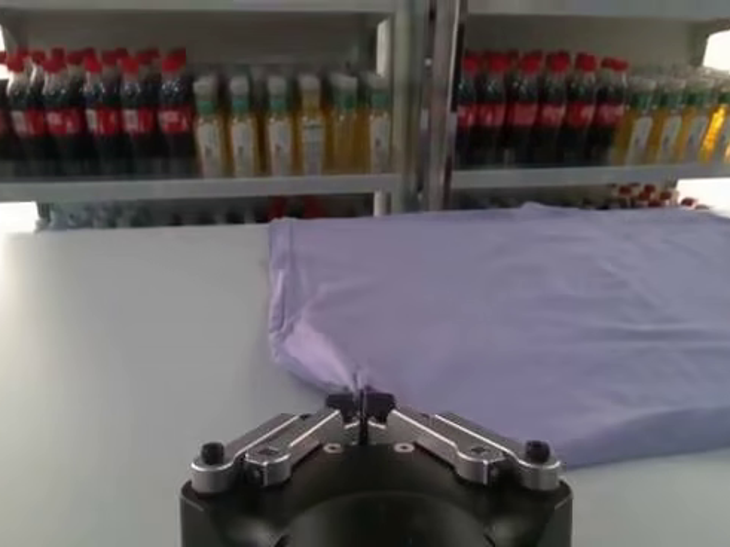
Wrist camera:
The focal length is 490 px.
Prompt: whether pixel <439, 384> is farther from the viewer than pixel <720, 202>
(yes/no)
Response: no

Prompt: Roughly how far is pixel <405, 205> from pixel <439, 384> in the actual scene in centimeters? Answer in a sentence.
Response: As the crow flies, pixel <405, 205> to pixel <439, 384> is 85.5cm.

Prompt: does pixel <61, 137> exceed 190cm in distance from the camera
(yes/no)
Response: no

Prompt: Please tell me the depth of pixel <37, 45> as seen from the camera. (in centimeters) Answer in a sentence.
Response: The distance between the lens and pixel <37, 45> is 116.0cm.

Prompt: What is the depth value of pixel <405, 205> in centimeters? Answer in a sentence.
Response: From where the picture was taken, pixel <405, 205> is about 112.7cm away.

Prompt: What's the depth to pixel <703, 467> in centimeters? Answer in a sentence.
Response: The range from the camera to pixel <703, 467> is 25.4cm.

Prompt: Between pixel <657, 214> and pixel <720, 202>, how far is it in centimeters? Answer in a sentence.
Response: Pixel <720, 202> and pixel <657, 214> sit about 111.0cm from each other.

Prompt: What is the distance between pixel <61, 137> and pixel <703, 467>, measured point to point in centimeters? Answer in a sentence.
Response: The distance of pixel <61, 137> from pixel <703, 467> is about 110.2cm.

